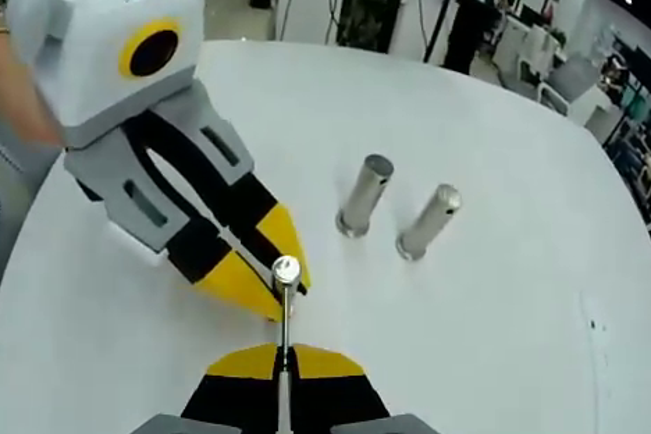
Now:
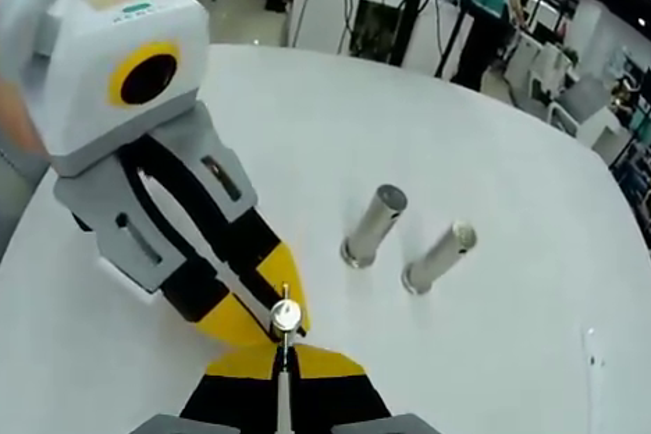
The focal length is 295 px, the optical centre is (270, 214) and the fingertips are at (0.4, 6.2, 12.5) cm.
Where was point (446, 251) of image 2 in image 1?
[434, 213]
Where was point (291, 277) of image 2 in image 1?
[289, 237]
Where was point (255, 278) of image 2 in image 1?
[255, 237]
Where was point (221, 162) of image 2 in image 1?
[219, 131]
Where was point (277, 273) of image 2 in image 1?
[276, 232]
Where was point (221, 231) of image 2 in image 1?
[222, 194]
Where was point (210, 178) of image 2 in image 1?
[210, 147]
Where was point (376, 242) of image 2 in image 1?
[368, 210]
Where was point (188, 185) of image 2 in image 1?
[189, 154]
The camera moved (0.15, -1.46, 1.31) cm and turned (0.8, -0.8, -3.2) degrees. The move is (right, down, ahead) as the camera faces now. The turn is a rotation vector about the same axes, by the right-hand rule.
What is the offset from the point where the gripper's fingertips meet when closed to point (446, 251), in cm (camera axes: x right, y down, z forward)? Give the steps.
In image 1: (434, 213)
Lens distortion: too large to triangulate
Depth by eye ≈ 15.1 cm
Right of the camera ≈ 10.4 cm
Down from the camera ≈ 2.2 cm
Offset = (right, down, depth) − fingertips = (10.4, 2.2, 15.1) − (0.4, 6.2, 12.5) = (10.0, -4.0, 2.6) cm
Between the fingers? no
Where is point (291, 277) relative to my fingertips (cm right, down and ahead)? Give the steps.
In image 1: (289, 237)
Lens distortion: small
Corrected for the turn = (289, 237) rotated by (-0.8, 0.8, 3.2) degrees = (292, 242)
Parallax in y = 242 − 277 = -35 px
Pixels from centre = 242 − 214 = 28 px
Depth = (focal length × move down − pixels from centre × move ahead) ÷ parallax = (295 × (-1.46) − 28 × 1.31) ÷ (-35) = (-430.7 − 36.68) ÷ (-35) = -467.38 ÷ (-35) = 13.4 cm
Right of the camera = (x − centre x) × depth ÷ focal length = (291 − 270) × 13.4 ÷ 295 = 1.0 cm
Down from the camera = (y − centre y) × depth ÷ focal length = (277 − 214) × 13.4 ÷ 295 = 2.9 cm
Offset = (right, down, depth) − fingertips = (1.0, 2.9, 13.4) − (0.4, 6.2, 12.5) = (0.6, -3.3, 0.9) cm
Between the fingers? no
